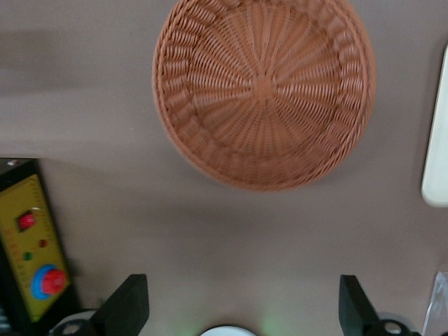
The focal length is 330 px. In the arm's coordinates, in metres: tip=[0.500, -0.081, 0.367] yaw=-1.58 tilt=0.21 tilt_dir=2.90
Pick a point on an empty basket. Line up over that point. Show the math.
Empty basket: pixel (263, 80)
Where the gripper would land: (272, 125)
Offset right in the picture: about -0.012 m
Offset up in the picture: about 0.066 m
Picture right, in the arm's axes = (cos(yaw), sin(yaw)) = (cos(-1.58), sin(-1.58)) = (-0.009, -1.000)
Picture up, in the arm's axes = (-sin(yaw), cos(yaw)) = (1.000, -0.009)
Move = offset right * picture right + offset up * picture up = -0.012 * (-0.009, -1.000) + 0.066 * (1.000, -0.009) = (0.066, 0.011) m
Goal = tip + move = (0.500, -0.081) + (0.066, 0.011) = (0.566, -0.070) m
Length of the move = sqrt(0.066^2 + 0.011^2) = 0.067 m
Lined up before moving (within 0.02 m)? 0.067 >= 0.02, so no
